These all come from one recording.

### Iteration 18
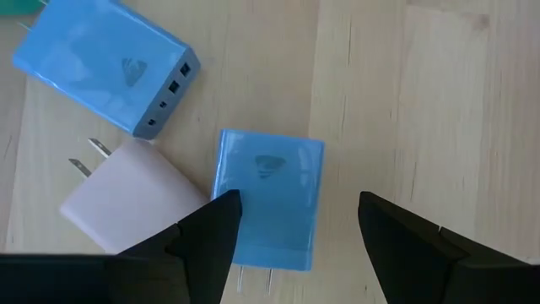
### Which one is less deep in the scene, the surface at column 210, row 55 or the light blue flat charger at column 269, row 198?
The light blue flat charger at column 269, row 198.


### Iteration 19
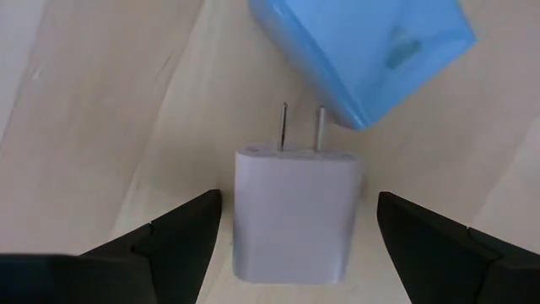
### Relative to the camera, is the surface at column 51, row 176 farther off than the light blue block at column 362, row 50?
Yes.

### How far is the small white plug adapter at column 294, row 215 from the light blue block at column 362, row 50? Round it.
5 cm.


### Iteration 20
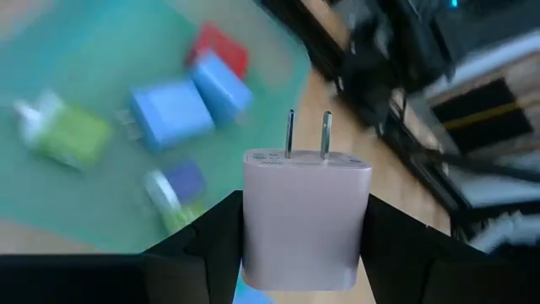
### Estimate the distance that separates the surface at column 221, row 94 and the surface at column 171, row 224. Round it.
12 cm.

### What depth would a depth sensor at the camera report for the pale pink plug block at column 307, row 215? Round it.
9 cm.

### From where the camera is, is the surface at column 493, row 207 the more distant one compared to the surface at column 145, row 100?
Yes.


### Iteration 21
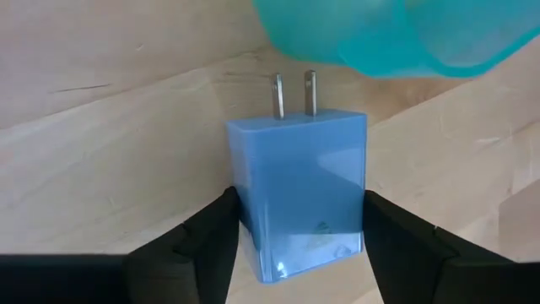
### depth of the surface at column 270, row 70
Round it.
10 cm.

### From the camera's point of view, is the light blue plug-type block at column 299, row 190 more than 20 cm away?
No.

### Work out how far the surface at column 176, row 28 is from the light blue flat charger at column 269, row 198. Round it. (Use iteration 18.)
9 cm.

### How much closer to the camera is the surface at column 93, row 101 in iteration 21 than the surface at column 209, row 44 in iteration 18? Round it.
4 cm.

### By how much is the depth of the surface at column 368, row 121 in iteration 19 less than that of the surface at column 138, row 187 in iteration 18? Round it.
2 cm.

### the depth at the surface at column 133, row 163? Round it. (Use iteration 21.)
9 cm.

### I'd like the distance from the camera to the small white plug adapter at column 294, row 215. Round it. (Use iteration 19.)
9 cm.

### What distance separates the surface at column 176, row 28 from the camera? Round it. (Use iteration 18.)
13 cm.

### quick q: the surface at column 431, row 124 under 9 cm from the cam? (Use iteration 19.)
No.

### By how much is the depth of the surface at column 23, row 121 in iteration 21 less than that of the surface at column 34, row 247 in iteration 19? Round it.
3 cm.

